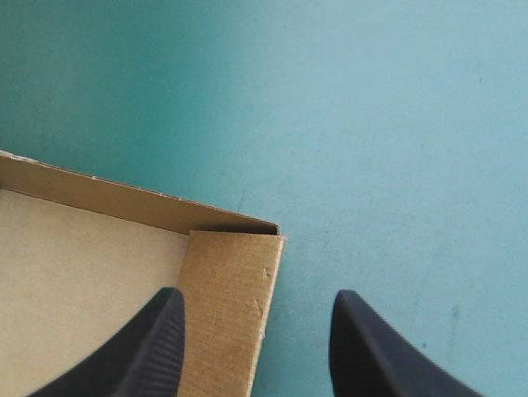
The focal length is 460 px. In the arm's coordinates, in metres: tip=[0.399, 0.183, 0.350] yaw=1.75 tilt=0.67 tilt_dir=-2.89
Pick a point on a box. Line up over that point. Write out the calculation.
Box: pixel (64, 250)
Going straight down, the gripper lands at: (268, 340)
Offset right in the image ≈ -0.170 m
Offset up in the image ≈ 0.069 m
Image right, in the arm's axes = (cos(yaw), sin(yaw)) = (cos(1.75), sin(1.75)) = (-0.178, 0.984)
Image up, in the arm's axes = (-sin(yaw), cos(yaw)) = (-0.984, -0.178)
Move = offset right × image right + offset up × image up = -0.170 × (-0.178, 0.984) + 0.069 × (-0.984, -0.178) = (-0.038, -0.180) m
Goal = tip + move = (0.399, 0.183) + (-0.038, -0.180) = (0.361, 0.003) m
Length of the move = √((-0.038)² + (-0.180)²) = 0.184 m
Lined up before moving (within 0.02 m)? 0.184 ≥ 0.02, so no
